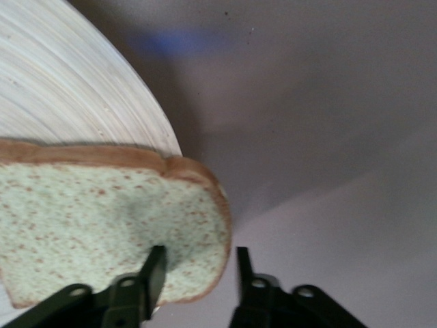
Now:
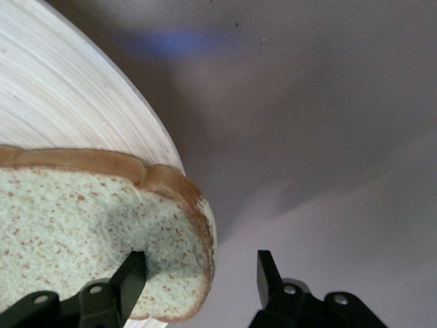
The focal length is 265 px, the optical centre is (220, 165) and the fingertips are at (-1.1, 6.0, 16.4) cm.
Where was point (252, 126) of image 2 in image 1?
[248, 120]
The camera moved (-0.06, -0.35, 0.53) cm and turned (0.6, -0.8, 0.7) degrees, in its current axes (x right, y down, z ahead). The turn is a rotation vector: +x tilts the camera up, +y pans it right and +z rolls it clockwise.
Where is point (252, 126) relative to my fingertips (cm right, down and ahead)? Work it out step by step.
In image 1: (248, 120)
Lens distortion: small
Corrected for the turn = (248, 120) rotated by (-0.6, 0.8, -0.7) degrees = (251, 122)
Shift in y = 122 - 126 = -4 px, too small to triangulate
Depth by eye ≈ 16.3 cm
Right of the camera = (x - centre x) · depth / focal length = (252 - 220) · 16.3 / 265 = 2.0 cm
Down from the camera = (y - centre y) · depth / focal length = (126 - 165) · 16.3 / 265 = -2.4 cm
From the fingertips = (right, down, depth) - fingertips = (2.0, -2.4, 16.3) - (-1.1, 6.0, 16.4) = (3.1, -8.4, -0.1) cm
Would the fingertips close on that exact spot? no
